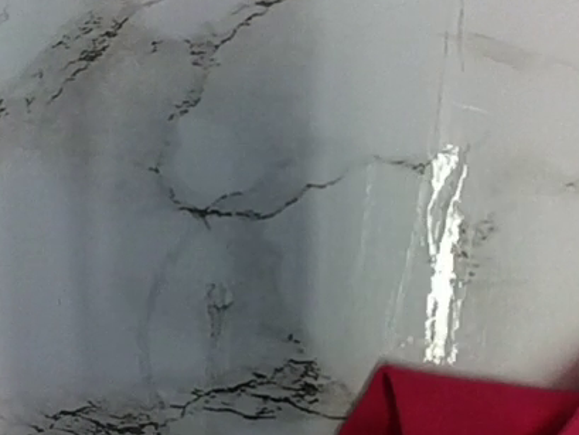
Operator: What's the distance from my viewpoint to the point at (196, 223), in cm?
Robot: roughly 9.4 cm
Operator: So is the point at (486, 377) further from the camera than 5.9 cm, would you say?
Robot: yes
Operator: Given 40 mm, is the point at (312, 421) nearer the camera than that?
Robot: no
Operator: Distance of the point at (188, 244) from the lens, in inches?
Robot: roughly 3.7 in
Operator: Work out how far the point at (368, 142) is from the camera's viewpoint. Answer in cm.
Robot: roughly 9.1 cm
